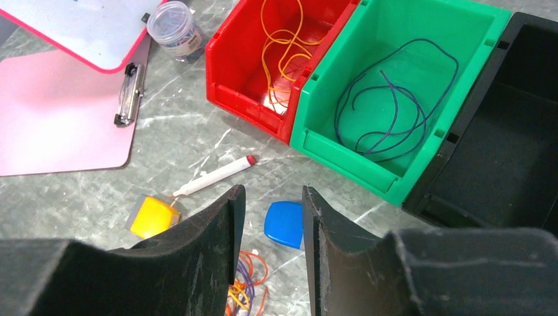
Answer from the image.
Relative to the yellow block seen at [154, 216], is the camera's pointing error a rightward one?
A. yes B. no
A. yes
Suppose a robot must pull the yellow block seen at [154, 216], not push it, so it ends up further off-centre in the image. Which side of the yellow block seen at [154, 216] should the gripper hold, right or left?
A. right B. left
B. left
